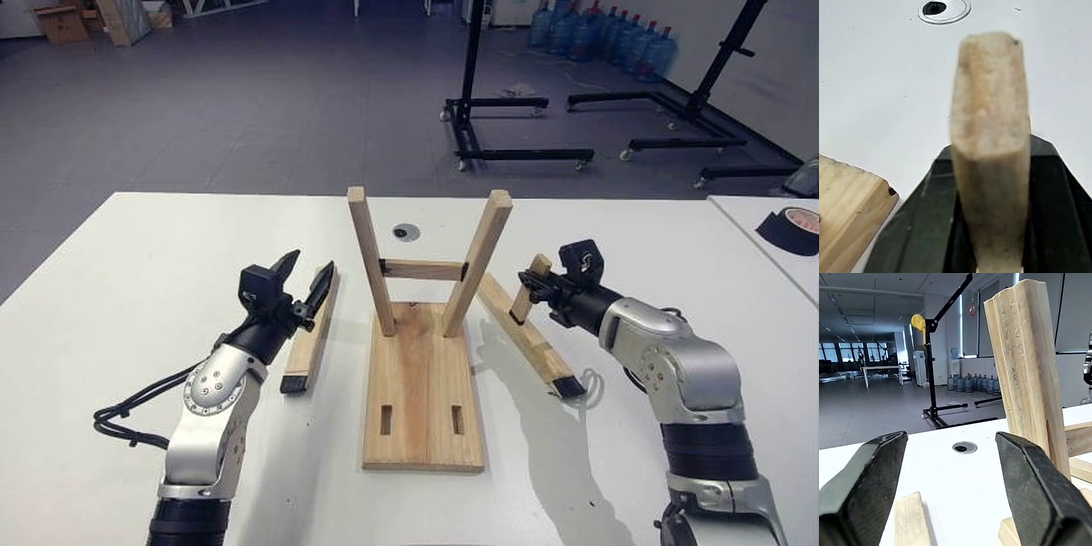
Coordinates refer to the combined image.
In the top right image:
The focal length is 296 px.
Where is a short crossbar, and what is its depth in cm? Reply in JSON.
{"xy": [990, 131], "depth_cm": 5.5}
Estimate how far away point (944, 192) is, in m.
0.07
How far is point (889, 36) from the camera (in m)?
0.28
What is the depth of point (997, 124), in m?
0.06
